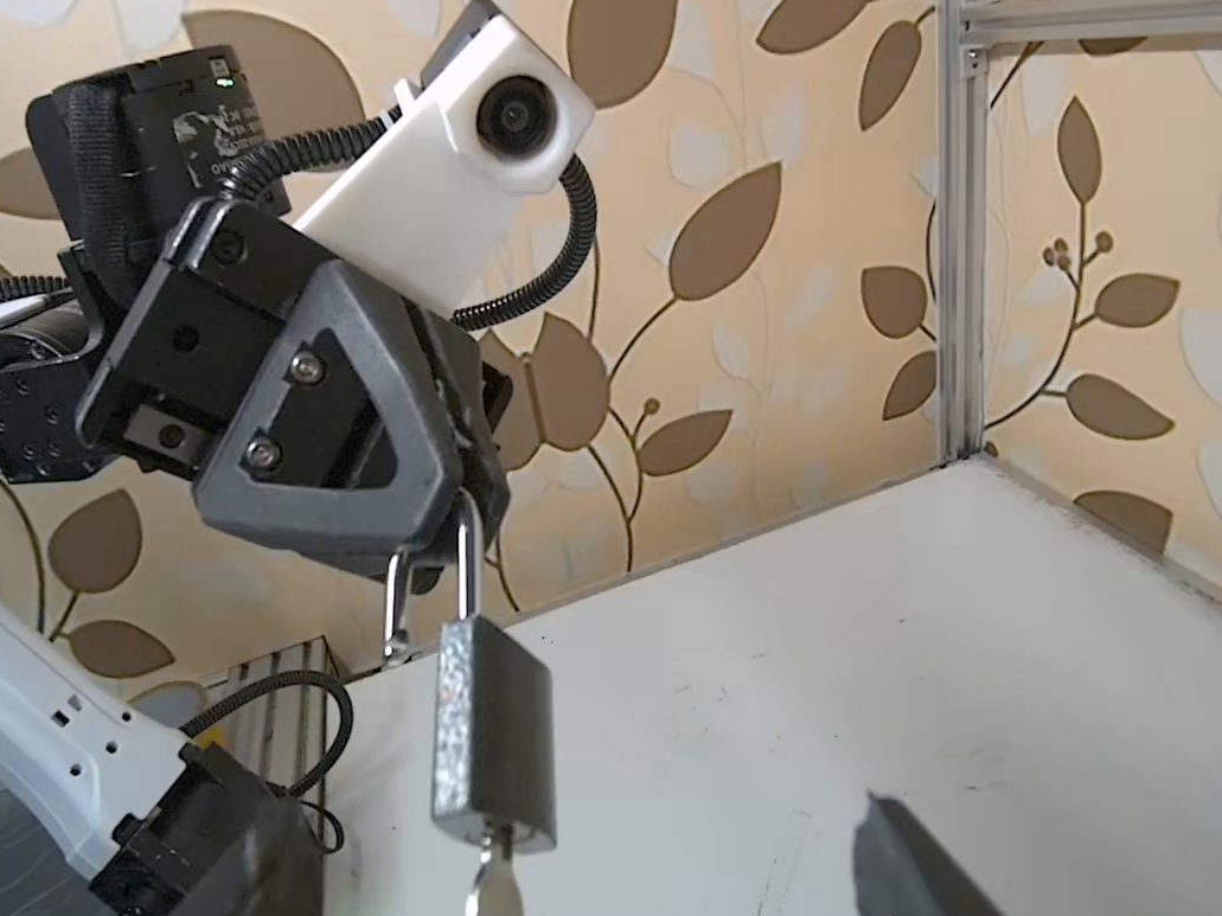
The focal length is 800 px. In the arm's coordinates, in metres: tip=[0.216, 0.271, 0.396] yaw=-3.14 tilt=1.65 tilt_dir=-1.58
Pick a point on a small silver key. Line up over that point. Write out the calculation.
Small silver key: pixel (496, 898)
Where the gripper would land: (578, 845)
Error right in the image ~ -0.006 m
Error up in the image ~ -0.012 m
Image right, in the arm's axes = (cos(yaw), sin(yaw)) = (cos(-3.14), sin(-3.14)) = (-1.000, -0.002)
Image up, in the arm's axes = (-sin(yaw), cos(yaw)) = (0.002, -1.000)
Move = error right * image right + error up * image up = -0.006 * (-1.000, -0.002) + (-0.012) * (0.002, -1.000) = (0.006, 0.012) m
Goal = tip + move = (0.216, 0.271) + (0.006, 0.012) = (0.222, 0.283) m
Length of the move = sqrt(0.006**2 + 0.012**2) = 0.013 m
Lined up before the move (within 0.02 m)? 0.013 < 0.02, so yes
